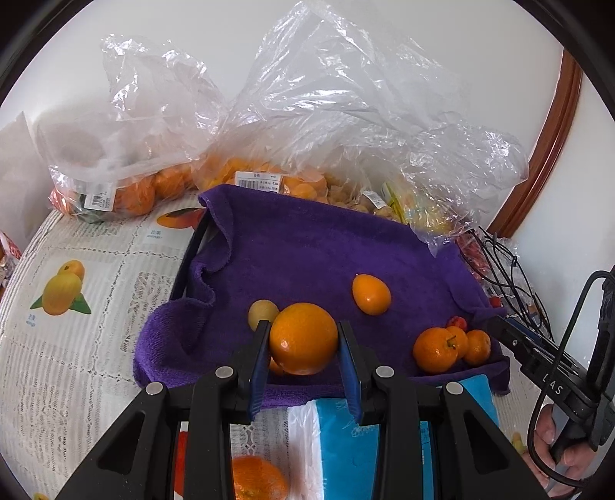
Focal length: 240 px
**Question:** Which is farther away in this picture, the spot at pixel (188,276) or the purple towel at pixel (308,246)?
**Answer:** purple towel at pixel (308,246)

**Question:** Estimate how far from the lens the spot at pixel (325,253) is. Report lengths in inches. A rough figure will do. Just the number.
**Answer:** 10

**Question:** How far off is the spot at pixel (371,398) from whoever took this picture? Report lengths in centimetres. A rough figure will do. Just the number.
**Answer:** 7

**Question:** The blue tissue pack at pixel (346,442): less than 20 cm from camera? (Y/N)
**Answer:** Y

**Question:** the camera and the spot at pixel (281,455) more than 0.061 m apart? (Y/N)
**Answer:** Y

